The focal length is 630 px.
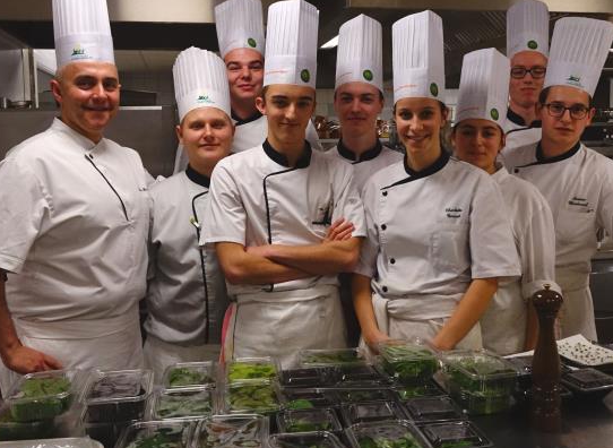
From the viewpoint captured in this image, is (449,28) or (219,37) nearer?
(219,37)

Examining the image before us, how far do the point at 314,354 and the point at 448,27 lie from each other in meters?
2.00

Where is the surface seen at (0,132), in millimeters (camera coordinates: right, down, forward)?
(-1318, -393, 2734)

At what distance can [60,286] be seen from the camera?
1919 millimetres

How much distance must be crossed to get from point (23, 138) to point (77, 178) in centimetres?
98

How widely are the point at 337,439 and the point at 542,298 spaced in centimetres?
49

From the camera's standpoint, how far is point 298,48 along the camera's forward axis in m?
2.01

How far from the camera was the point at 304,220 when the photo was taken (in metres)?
2.01

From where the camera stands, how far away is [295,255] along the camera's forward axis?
1893 millimetres

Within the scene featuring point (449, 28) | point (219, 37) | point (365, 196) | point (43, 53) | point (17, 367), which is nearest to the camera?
point (17, 367)

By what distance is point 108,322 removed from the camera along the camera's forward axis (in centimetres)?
201

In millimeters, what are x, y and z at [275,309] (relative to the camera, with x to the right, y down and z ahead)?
(-97, 267, 1973)

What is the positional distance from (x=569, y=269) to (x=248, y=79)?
4.78 feet

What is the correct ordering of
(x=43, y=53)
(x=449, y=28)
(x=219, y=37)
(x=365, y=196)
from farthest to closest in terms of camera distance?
(x=43, y=53) > (x=449, y=28) > (x=219, y=37) > (x=365, y=196)

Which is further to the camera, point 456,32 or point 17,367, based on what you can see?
point 456,32

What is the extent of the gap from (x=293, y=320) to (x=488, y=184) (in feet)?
2.44

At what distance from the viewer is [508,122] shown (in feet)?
9.38

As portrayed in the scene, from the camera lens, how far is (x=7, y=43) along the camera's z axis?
3.03 m

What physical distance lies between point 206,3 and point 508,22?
51.6 inches

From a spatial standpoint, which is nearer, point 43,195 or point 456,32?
point 43,195

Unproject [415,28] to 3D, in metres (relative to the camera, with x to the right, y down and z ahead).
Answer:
(0.35, -0.63, 2.03)

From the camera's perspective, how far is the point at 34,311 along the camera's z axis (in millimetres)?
1926

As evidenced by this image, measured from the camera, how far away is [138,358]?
85.3 inches
